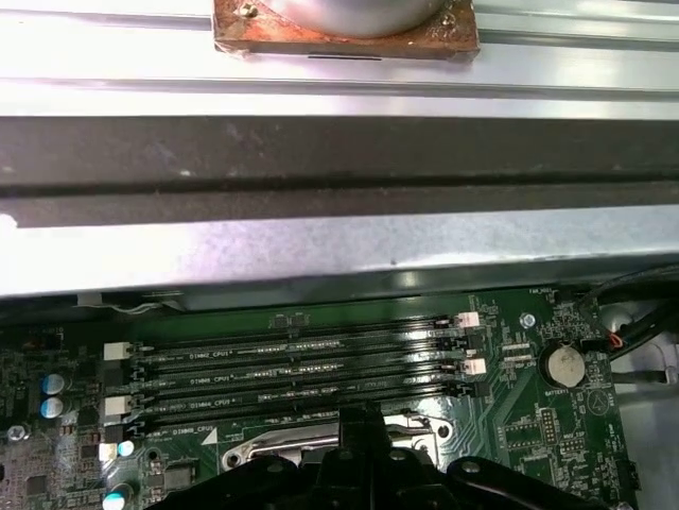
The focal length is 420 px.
Looking at point (x=315, y=309) and point (x=364, y=480), the camera sits closer to point (x=364, y=480).
Along the camera's viewing axis, point (x=312, y=94) is 23.9 centimeters out.
Looking through the camera, point (x=568, y=325) is about 21.6 centimeters away.
The scene depth at point (x=637, y=317) is 23.8 centimeters.
